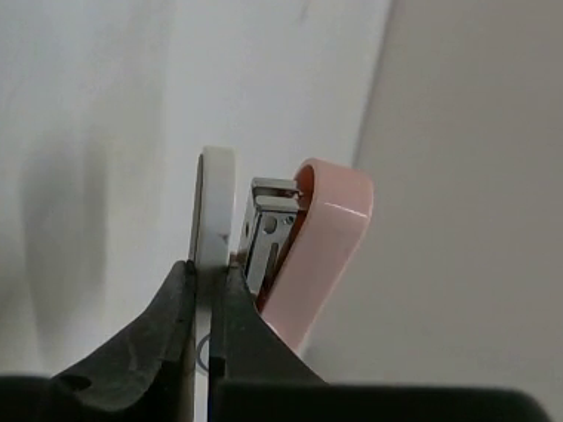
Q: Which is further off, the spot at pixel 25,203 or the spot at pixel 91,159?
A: the spot at pixel 91,159
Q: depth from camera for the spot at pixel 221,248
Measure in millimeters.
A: 138 mm
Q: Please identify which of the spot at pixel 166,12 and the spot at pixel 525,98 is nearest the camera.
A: the spot at pixel 166,12
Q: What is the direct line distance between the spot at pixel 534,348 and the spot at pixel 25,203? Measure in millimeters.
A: 722 mm
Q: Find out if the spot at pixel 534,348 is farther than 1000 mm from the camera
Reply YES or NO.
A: NO
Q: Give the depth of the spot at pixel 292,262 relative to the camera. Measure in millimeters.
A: 148 mm
